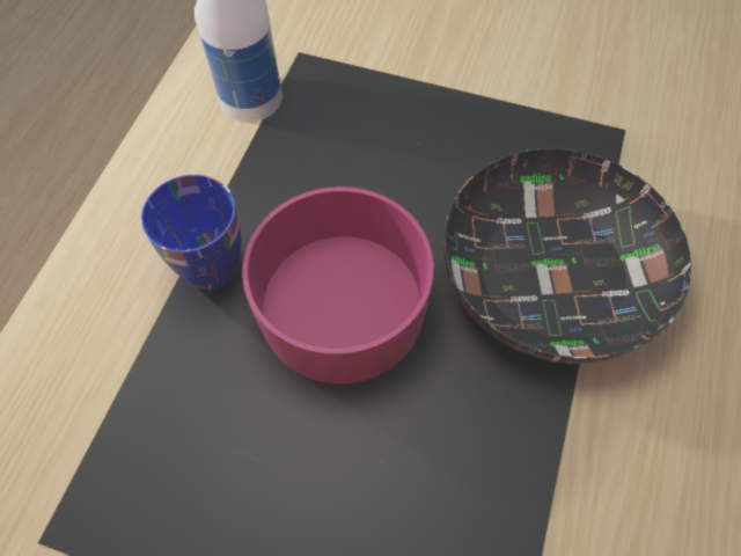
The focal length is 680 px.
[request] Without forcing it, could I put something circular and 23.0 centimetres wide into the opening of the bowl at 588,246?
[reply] No
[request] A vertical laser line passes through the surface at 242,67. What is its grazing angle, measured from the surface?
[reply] 0°
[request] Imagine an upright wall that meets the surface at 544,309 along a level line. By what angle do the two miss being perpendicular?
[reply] 0°
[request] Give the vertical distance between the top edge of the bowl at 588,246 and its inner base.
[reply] 3.6 centimetres
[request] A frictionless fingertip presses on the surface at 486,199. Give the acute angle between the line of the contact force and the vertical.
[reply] 42°
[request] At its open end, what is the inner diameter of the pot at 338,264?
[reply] 11.2 centimetres
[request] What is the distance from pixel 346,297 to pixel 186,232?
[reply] 12.2 centimetres
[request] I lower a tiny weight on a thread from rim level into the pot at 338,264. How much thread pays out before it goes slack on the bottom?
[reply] 5.4 centimetres
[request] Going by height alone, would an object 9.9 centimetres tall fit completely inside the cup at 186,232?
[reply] No
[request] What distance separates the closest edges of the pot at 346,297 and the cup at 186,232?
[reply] 1.1 centimetres
